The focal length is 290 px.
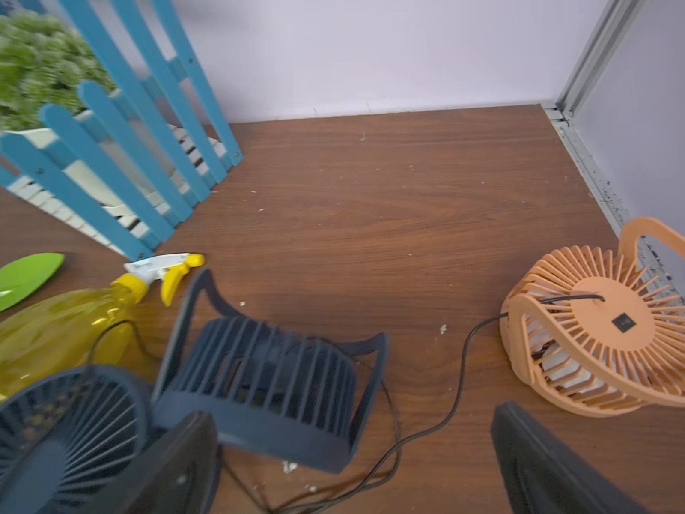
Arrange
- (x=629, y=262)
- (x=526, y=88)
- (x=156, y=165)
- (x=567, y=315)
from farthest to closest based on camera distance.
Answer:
(x=526, y=88), (x=156, y=165), (x=629, y=262), (x=567, y=315)

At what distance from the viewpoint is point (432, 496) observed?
22.8 cm

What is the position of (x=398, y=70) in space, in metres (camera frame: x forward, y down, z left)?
(0.468, -0.282, -0.092)

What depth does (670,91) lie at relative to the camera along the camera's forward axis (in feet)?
1.14

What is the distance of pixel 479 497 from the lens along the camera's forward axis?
0.23m

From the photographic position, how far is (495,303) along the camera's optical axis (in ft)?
1.00

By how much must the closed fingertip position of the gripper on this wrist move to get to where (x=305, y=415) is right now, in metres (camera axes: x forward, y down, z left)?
(0.078, 0.038, 0.023)

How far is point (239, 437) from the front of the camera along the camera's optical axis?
0.15 metres

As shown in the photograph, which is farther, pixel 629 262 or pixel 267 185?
pixel 267 185

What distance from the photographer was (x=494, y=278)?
12.60 inches

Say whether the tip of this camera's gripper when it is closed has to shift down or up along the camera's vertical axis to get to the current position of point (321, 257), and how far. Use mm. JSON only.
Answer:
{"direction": "up", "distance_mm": 51}

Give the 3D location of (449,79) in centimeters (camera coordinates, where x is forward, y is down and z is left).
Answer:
(47.5, -27.3, -17.7)

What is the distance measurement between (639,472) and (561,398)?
2.84 inches

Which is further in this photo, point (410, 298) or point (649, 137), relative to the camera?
point (649, 137)

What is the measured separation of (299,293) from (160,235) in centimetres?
20.5

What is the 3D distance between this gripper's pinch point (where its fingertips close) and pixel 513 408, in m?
0.05

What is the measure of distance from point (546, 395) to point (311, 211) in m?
0.31

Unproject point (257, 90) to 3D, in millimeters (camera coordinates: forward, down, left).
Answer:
(499, -269, 145)

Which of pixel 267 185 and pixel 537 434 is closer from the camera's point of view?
pixel 537 434

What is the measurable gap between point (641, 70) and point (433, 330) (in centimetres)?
43.8

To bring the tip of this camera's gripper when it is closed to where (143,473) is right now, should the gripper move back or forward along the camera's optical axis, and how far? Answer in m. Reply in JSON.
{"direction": "back", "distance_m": 0.030}

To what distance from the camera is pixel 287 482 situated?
244 mm

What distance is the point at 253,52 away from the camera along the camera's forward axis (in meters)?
0.46

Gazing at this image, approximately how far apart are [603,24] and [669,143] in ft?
0.62

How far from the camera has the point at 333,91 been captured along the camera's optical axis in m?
0.49

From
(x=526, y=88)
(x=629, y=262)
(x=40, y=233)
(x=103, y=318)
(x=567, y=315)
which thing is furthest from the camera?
(x=526, y=88)

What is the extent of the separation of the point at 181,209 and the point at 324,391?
327 mm
